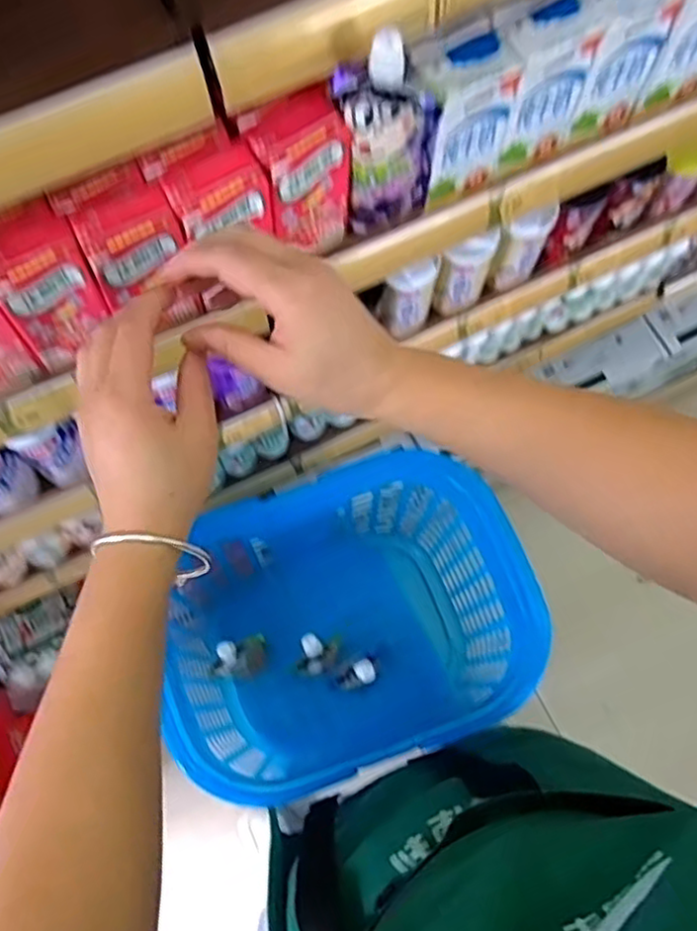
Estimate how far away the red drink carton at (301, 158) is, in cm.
50.5
